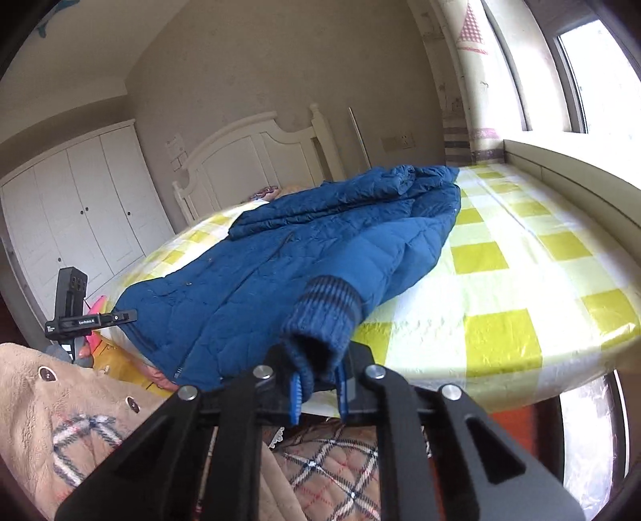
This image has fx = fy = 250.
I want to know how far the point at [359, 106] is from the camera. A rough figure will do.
~45 inches
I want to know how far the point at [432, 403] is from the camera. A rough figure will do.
~3 inches
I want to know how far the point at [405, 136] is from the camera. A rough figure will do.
~45 inches
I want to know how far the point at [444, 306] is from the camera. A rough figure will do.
~7 inches
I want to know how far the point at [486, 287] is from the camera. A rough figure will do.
~7 inches
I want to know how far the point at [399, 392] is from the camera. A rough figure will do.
~3 inches
